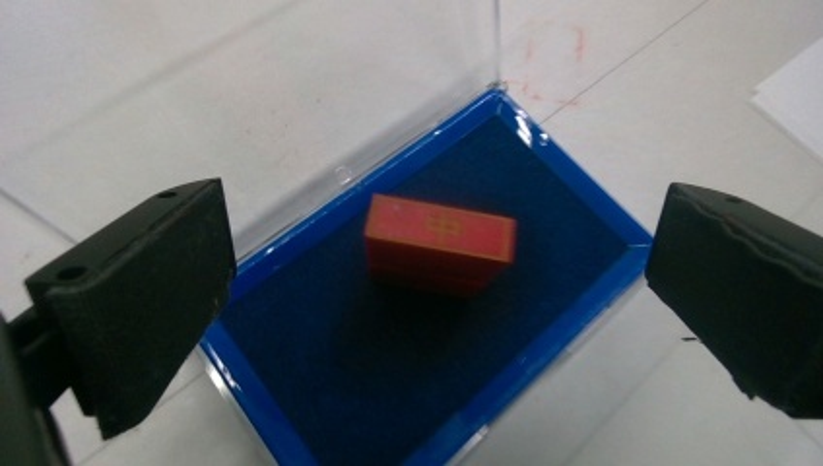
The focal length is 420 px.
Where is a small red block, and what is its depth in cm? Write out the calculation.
Pixel: (441, 241)
Edges: (365, 233), (512, 262)
Apparent size = sqrt((512 - 365)^2 + (262 - 233)^2) = 150 px
Physical size: about 3.7 cm
Distance from the camera = focal length * physical size / apparent size = 420 * 3.7 / 150 = 10.4 cm
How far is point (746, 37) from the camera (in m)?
0.193
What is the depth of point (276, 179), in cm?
15.8
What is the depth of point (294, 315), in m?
0.127
